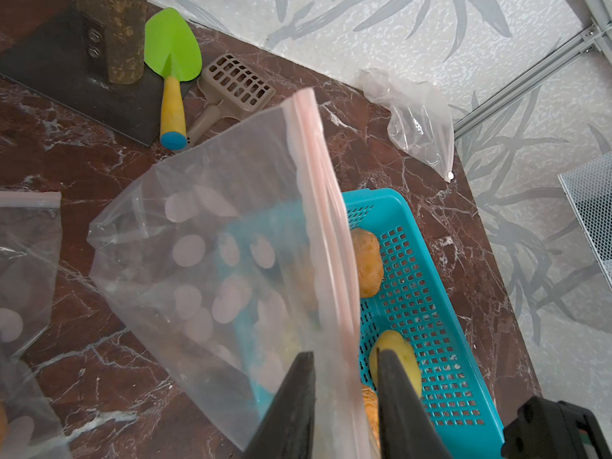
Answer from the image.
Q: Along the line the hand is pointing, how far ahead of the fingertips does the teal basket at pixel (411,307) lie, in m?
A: 0.231m
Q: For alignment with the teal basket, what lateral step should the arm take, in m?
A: right 0.092m
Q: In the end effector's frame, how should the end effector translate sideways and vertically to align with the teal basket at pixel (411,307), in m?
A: right 0.092m, then down 0.211m
